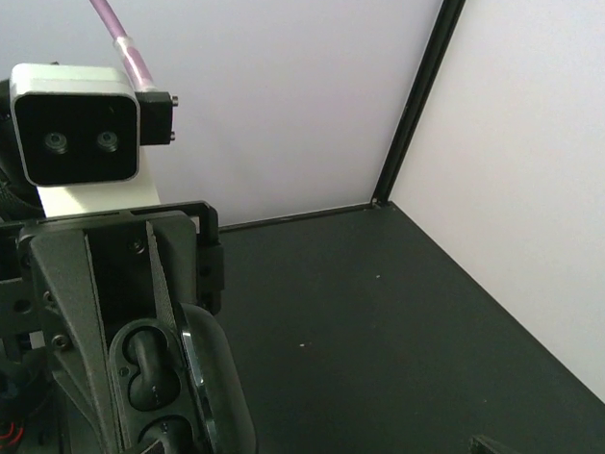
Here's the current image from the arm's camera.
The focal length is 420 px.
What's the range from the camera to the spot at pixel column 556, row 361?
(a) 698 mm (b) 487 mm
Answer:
(a)
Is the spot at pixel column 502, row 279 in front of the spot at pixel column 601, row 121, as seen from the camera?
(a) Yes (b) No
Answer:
(b)
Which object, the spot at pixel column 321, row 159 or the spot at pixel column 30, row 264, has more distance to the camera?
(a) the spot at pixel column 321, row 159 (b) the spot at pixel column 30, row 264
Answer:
(a)
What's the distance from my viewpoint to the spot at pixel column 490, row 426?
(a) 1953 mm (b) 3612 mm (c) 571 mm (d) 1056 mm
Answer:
(c)
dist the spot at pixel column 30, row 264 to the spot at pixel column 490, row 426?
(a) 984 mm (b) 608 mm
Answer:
(b)
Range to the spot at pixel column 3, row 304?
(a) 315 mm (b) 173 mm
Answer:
(b)
